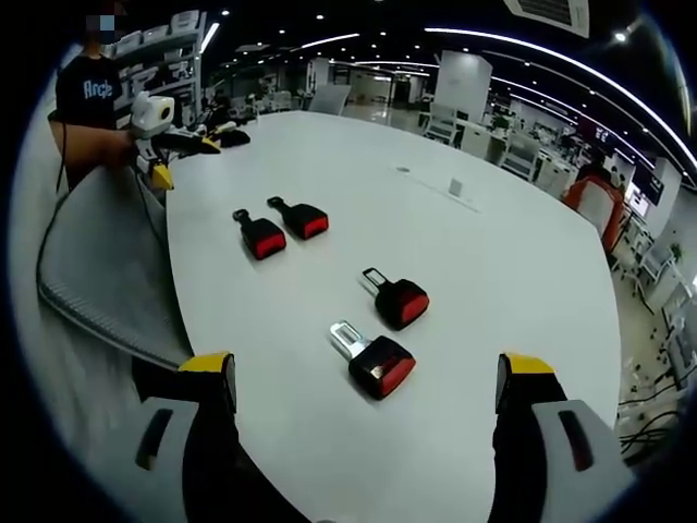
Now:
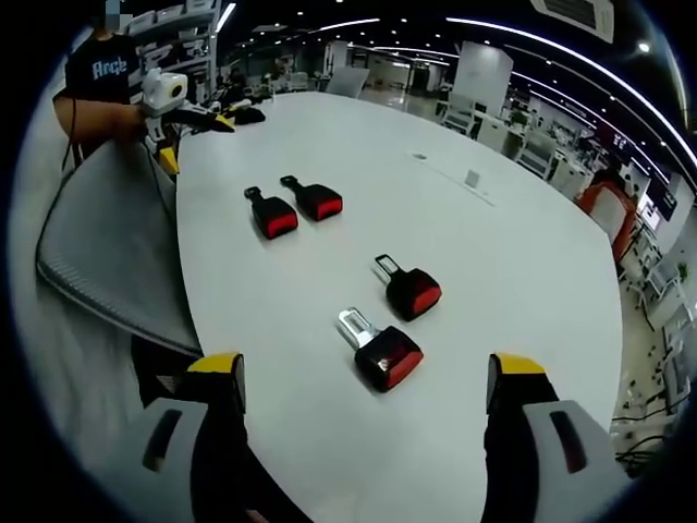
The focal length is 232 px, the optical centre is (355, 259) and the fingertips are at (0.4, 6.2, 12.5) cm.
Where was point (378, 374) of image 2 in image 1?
[372, 382]
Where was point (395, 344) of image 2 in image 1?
[387, 353]
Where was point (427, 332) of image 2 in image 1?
[418, 340]
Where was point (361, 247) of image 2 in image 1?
[348, 262]
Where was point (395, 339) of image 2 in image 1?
[387, 348]
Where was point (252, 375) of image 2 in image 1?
[245, 384]
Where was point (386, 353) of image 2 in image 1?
[378, 362]
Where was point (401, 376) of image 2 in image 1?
[395, 383]
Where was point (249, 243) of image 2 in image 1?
[240, 264]
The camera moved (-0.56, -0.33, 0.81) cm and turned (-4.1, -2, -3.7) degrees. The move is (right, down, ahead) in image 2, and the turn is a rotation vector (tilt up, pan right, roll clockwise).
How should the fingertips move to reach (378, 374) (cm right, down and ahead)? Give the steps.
Match in image 1: (372, 382)
Lens distortion: too large to triangulate
Estimated depth ≈ 18.5 cm
Right of the camera ≈ 2.0 cm
Down from the camera ≈ 10.1 cm
Offset = (right, down, depth) − fingertips = (2.0, 10.1, 18.5) − (0.4, 6.2, 12.5) = (1.6, 3.9, 6.0) cm
Would the fingertips close on that exact spot? no
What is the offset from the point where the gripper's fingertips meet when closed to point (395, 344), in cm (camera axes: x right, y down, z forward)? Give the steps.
Match in image 1: (387, 353)
Lens distortion: small
With the camera's turn undone = (387, 353) rotated by (4.1, 2, 3.7) degrees = (389, 337)
Shift in y = 337 − 344 = -7 px, too small to triangulate
Estimated depth ≈ 20.0 cm
Right of the camera ≈ 3.7 cm
Down from the camera ≈ 7.8 cm
Offset = (right, down, depth) − fingertips = (3.7, 7.8, 20.0) − (0.4, 6.2, 12.5) = (3.3, 1.6, 7.5) cm
Would the fingertips close on that exact spot? no
